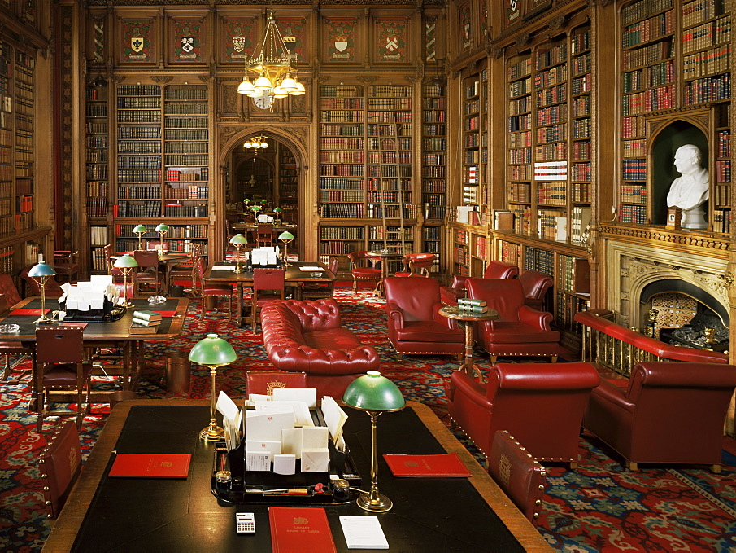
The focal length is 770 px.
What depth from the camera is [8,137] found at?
37.7 ft

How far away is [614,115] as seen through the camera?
8998 mm

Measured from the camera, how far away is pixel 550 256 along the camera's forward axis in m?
10.9

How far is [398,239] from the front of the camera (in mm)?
16476

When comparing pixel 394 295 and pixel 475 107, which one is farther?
pixel 475 107

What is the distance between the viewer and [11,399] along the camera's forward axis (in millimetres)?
7640

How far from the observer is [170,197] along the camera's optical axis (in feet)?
53.2

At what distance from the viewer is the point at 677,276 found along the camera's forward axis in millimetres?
7727

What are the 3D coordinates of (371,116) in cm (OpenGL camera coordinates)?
(7, 338, -1619)

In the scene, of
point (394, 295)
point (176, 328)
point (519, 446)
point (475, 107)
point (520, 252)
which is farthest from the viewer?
point (475, 107)

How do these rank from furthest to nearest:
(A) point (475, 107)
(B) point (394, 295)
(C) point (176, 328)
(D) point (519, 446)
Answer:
(A) point (475, 107) > (B) point (394, 295) > (C) point (176, 328) > (D) point (519, 446)

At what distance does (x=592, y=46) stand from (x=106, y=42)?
1045 centimetres

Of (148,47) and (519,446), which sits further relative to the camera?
(148,47)

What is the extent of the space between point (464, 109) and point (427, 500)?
500 inches

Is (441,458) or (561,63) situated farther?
(561,63)

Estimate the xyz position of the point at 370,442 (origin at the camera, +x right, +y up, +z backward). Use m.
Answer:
(0.01, -0.89, -4.10)

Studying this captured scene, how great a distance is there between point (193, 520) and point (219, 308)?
1020 cm

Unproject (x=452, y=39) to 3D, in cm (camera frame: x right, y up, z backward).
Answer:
(172, 481, -1562)

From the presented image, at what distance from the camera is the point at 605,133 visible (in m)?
9.05

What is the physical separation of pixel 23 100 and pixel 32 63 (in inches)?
35.0

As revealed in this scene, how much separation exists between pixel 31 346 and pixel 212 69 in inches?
378

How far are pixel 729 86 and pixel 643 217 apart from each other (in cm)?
204

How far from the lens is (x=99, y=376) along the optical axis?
8.46 metres
